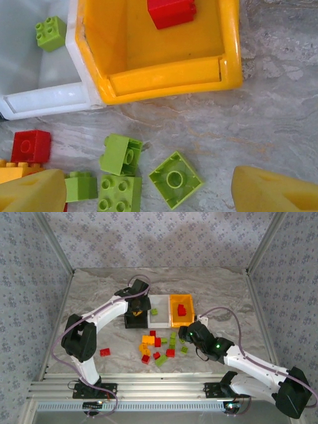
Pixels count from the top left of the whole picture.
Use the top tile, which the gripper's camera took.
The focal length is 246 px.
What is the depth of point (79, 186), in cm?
21.0
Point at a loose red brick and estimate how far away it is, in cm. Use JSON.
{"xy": [30, 145], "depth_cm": 25.0}
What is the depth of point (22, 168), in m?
0.23
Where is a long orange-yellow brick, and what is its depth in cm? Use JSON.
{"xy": [4, 173], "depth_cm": 23.8}
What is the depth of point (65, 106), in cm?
23.5
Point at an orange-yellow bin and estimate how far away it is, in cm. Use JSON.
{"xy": [164, 77], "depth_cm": 19.9}
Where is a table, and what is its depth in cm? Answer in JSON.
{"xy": [296, 93], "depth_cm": 19.7}
